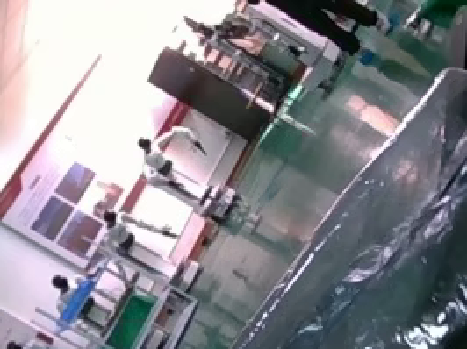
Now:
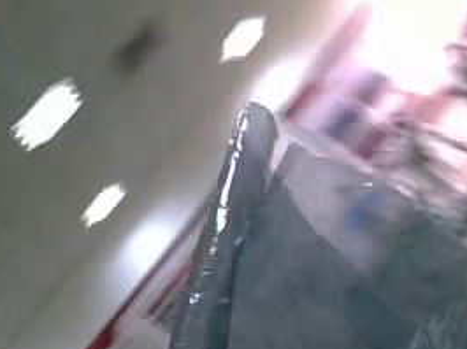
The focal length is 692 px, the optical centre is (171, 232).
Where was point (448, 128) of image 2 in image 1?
[146, 216]
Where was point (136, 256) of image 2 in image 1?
out of view
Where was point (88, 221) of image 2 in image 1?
out of view
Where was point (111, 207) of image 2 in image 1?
out of view
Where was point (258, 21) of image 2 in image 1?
out of view
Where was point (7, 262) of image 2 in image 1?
out of view
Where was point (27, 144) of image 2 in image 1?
out of view
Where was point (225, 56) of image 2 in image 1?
out of view
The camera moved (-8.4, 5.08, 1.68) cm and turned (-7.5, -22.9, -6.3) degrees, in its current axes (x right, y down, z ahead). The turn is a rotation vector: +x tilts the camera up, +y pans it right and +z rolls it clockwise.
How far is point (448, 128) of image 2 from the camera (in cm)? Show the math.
Same point in image 1: (146, 216)
Lens distortion: small
With the camera's turn undone = (146, 216) rotated by (7.5, 22.9, 6.3) degrees = (443, 132)
Disparity in x = 443 - 448 = -5 px, too small to triangulate
Estimated depth ≈ 827.0 cm
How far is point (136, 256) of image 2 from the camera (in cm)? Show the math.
Same point in image 1: out of view, so can't triangulate
Estimated depth ≈ 898.8 cm
